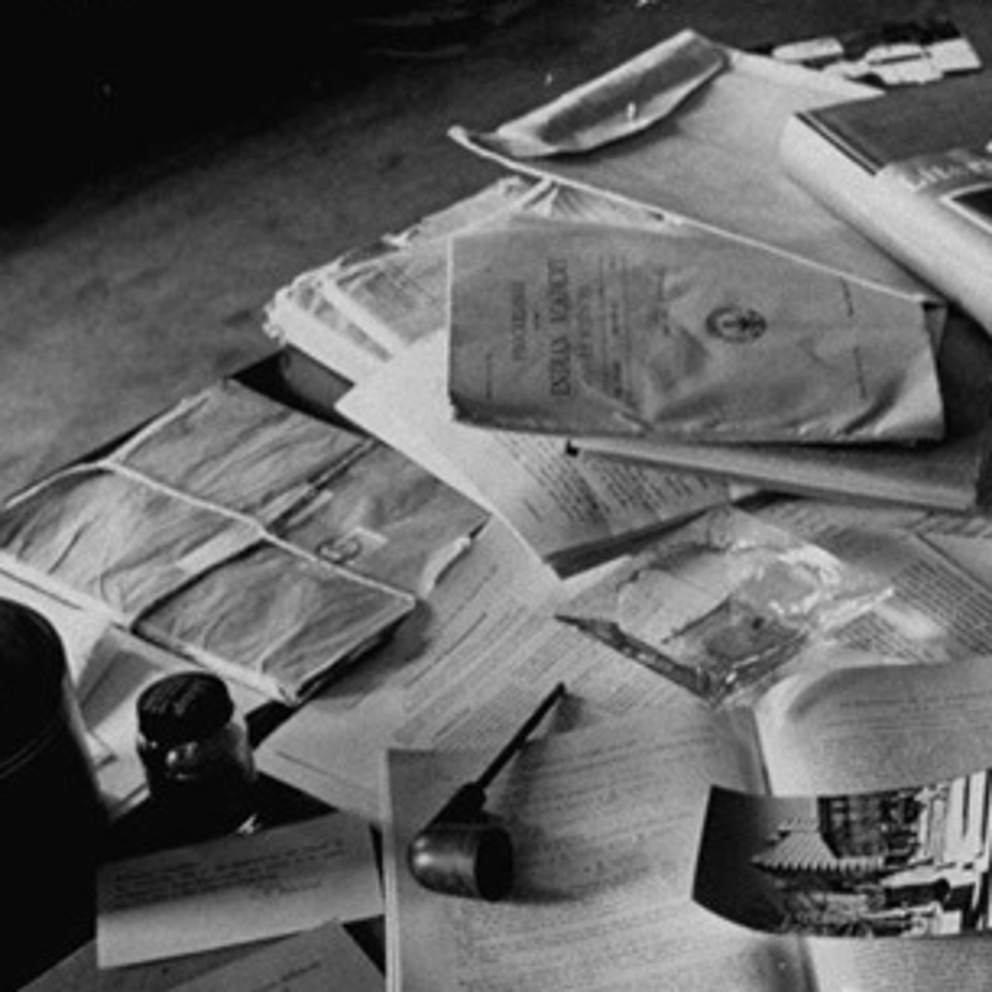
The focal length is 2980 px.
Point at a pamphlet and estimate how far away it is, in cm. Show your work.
Location: (682, 342)
Edge pixels: (455, 309), (935, 374)
Apparent size = sqrt((935 - 455)**2 + (374 - 309)**2) = 484 px
Actual size ~ 24.2 cm
Depth = focal length * actual size / apparent size = 2980 * 24.2 / 484 = 149.0 cm
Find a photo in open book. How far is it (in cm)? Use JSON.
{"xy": [863, 860], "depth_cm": 121.9}
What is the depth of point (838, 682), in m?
1.319
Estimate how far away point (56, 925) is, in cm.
124.6
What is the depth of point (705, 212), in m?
1.580
